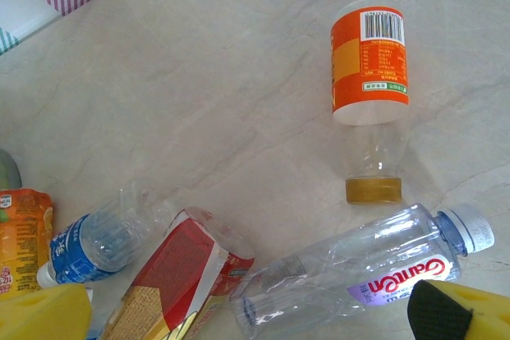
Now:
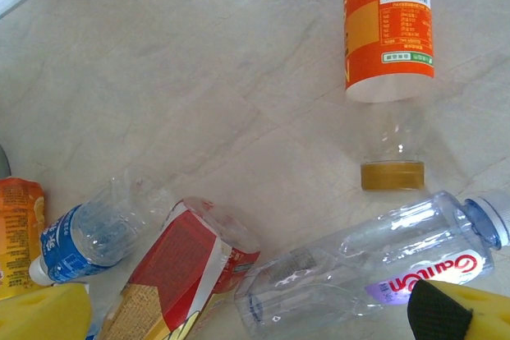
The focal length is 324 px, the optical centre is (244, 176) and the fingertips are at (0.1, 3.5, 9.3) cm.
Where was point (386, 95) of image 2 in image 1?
[367, 119]
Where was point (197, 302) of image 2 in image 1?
[195, 303]
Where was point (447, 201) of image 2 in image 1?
[421, 213]
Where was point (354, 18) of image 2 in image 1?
[339, 52]
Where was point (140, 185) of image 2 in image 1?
[146, 196]
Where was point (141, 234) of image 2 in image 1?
[145, 241]
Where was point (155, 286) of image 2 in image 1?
[157, 287]
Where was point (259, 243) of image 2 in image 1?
[254, 251]
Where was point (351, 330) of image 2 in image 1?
[337, 332]
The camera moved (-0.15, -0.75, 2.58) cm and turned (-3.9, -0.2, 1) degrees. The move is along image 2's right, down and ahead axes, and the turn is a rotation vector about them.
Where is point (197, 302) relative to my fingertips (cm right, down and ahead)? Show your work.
Match in image 1: (195, 303)
Lens distortion: small
Corrected for the turn = (195, 303) rotated by (3.9, 0.2, -1) degrees = (199, 279)
Parallax in y = 279 - 302 = -23 px
Pixels from centre = 279 - 176 = 103 px
Depth = (focal length × move down - pixels from centre × move ahead) / parallax = (324 × (-0.75) - 103 × 2.58) / (-23) = (-243 - 265.74) / (-23) = -508.74 / (-23) = 22.1 cm
Right of the camera = (x - centre x) × depth / focal length = (197 - 244) × 22.1 / 324 = -3.2 cm
Down from the camera = (y - centre y) × depth / focal length = (302 - 176) × 22.1 / 324 = 8.6 cm
From the fingertips = (right, down, depth) - fingertips = (-3.2, 8.6, 22.1) - (0.1, 3.5, 9.3) = (-3.3, 5.1, 12.8) cm
Between the fingers? no
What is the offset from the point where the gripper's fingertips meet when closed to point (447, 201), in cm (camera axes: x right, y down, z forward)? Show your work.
Match in image 1: (421, 213)
Lens distortion: small
Corrected for the turn = (421, 213) rotated by (3.9, 0.2, -1) degrees = (422, 188)
Parallax in x = 422 - 447 = -25 px
Pixels from centre = 422 - 244 = 178 px
Depth = (focal length × move right - pixels from centre × move ahead) / parallax = (324 × (-0.15) - 178 × 2.58) / (-25) = (-48.6 - 459.24) / (-25) = -507.84 / (-25) = 20.3 cm
Right of the camera ≈ 12.9 cm
Down from the camera ≈ 1.6 cm
From the fingertips = (right, down, depth) - fingertips = (12.9, 1.6, 20.3) - (0.1, 3.5, 9.3) = (12.8, -1.9, 11.0) cm
Between the fingers? no
